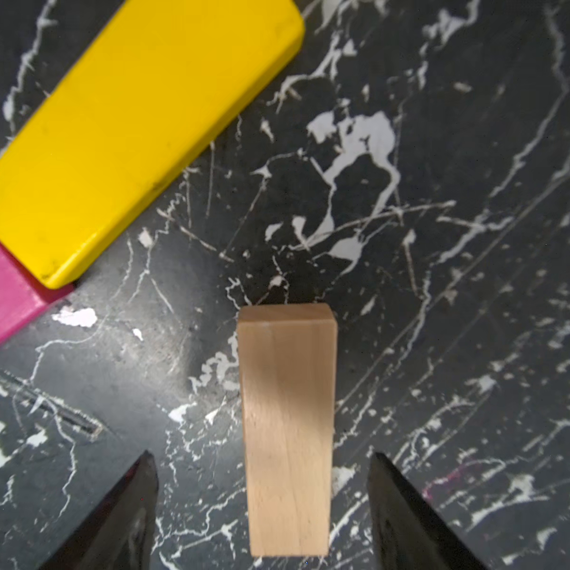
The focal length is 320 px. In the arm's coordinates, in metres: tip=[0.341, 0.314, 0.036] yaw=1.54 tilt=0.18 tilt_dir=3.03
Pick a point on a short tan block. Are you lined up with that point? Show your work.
Short tan block: at (287, 430)
Spot straight below the gripper: (265, 445)
Gap right in the picture ≈ 0.007 m
Gap up in the picture ≈ 0.006 m
Picture right, in the arm's axes = (cos(yaw), sin(yaw)) = (cos(1.54), sin(1.54)) = (0.031, 1.000)
Picture up, in the arm's axes = (-sin(yaw), cos(yaw)) = (-1.000, 0.031)
Move = gap right * picture right + gap up * picture up = 0.007 * (0.031, 1.000) + 0.006 * (-1.000, 0.031) = (-0.006, 0.007) m
Goal = tip + move = (0.341, 0.314) + (-0.006, 0.007) = (0.335, 0.321) m
Length of the move = sqrt((-0.006)^2 + 0.007^2) = 0.009 m
Lined up (within 0.02 m)? 0.009 < 0.02, so yes
